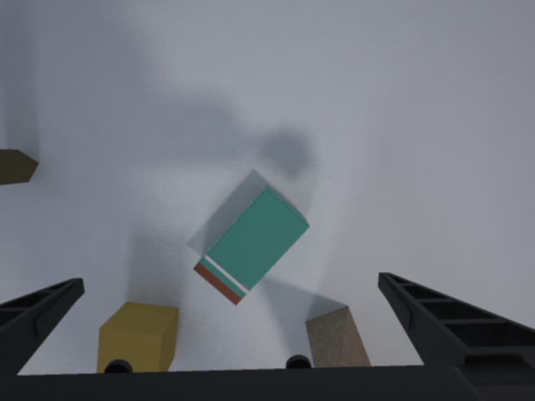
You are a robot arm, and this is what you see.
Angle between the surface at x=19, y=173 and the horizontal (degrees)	90
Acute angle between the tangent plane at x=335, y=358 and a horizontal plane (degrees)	90
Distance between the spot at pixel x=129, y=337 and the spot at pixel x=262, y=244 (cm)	8.6
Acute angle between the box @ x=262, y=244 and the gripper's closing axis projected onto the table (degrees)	47
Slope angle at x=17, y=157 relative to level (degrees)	90
